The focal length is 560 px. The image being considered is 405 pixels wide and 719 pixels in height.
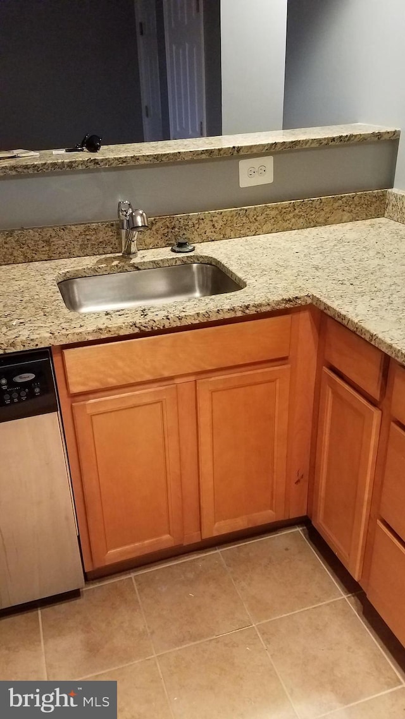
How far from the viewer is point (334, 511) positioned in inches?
63.3

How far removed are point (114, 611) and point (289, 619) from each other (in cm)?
50

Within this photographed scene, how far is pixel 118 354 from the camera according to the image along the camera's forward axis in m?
1.35

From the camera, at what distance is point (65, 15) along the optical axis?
16.5 ft

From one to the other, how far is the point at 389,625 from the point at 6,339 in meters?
1.17

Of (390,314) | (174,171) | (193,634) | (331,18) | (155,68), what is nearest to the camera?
(390,314)

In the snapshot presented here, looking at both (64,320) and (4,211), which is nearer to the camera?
(64,320)

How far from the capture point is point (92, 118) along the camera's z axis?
213 inches

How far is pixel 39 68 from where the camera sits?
16.6 ft

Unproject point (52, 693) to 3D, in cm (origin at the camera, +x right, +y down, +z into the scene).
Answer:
(-38, 84, 140)

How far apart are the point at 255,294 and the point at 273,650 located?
947 millimetres

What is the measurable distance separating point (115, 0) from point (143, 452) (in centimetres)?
509

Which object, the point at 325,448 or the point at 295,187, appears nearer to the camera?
the point at 325,448

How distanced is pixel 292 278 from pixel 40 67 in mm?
4602

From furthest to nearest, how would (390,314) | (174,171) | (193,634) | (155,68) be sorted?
(155,68) → (174,171) → (193,634) → (390,314)

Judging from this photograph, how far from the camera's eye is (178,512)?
1.65 m

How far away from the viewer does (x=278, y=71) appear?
110 inches

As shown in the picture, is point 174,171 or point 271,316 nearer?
point 271,316

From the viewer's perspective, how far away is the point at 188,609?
5.29 feet

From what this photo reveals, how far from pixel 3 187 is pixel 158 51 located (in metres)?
4.09

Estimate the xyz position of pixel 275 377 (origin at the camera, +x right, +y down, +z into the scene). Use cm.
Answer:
(20, 5, 155)

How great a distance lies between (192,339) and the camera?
4.61 feet

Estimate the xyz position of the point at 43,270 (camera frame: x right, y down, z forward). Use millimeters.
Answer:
(-481, -270, 1693)
